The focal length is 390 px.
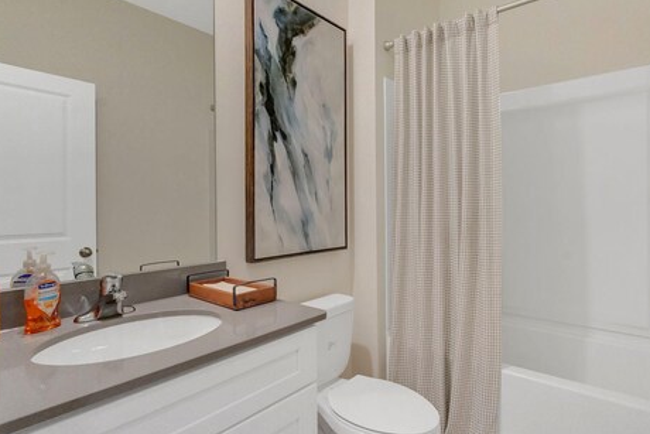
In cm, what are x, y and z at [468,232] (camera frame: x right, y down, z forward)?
(65, 7, 173)

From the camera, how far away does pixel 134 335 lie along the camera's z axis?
118 cm

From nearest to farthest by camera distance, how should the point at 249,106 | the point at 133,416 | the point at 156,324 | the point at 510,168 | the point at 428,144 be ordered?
1. the point at 133,416
2. the point at 156,324
3. the point at 249,106
4. the point at 428,144
5. the point at 510,168

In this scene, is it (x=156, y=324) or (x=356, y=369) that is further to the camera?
(x=356, y=369)

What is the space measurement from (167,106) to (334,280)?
1107 mm

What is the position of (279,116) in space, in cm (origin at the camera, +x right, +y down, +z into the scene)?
(-19, -43, 167)

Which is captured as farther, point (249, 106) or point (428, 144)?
point (428, 144)

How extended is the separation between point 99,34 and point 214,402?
3.65 feet

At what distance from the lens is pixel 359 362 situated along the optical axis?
2117 mm

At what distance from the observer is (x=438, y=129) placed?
1.83m

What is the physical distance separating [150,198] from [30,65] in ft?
1.56

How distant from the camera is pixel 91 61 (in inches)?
48.1

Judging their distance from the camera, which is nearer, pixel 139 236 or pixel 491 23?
pixel 139 236

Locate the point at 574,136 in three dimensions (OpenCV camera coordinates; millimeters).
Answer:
(1408, -455, 2108)

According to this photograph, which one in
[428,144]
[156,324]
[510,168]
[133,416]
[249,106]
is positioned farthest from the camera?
[510,168]

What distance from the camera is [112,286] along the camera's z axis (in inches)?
47.0

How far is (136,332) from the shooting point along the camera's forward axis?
119 cm

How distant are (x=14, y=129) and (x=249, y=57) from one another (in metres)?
0.80

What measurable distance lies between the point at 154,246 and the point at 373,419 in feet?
3.15

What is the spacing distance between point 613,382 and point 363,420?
145 cm

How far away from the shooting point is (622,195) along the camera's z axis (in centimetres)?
196

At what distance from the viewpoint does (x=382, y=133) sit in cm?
206

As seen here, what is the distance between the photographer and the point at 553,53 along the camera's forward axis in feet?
7.06
